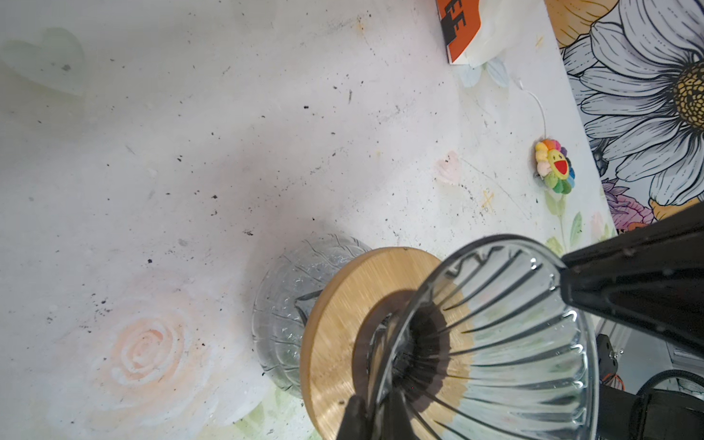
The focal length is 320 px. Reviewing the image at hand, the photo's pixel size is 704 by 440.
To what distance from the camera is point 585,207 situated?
18.04 inches

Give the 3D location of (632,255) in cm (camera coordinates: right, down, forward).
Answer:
(9.5, 1.1, 10.2)

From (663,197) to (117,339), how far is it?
72.9 centimetres

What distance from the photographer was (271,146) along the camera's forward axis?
242mm

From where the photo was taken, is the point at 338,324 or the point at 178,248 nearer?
the point at 338,324

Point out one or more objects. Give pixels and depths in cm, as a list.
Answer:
- round wooden collar (332, 332): 14.1 cm

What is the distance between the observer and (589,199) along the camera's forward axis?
18.40 inches

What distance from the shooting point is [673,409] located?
318mm

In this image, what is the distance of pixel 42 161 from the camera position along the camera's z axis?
185 mm

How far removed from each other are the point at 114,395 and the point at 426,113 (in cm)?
31.0

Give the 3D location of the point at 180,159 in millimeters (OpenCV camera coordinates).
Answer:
(-108, -35, 214)

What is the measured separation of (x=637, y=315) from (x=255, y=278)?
0.690 ft

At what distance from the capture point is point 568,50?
0.497 metres

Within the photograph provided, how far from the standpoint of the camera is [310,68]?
0.851 ft

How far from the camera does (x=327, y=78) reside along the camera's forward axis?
266mm

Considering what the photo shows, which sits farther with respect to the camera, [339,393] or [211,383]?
[211,383]

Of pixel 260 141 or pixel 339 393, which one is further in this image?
pixel 260 141

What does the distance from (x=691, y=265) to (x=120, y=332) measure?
0.262m
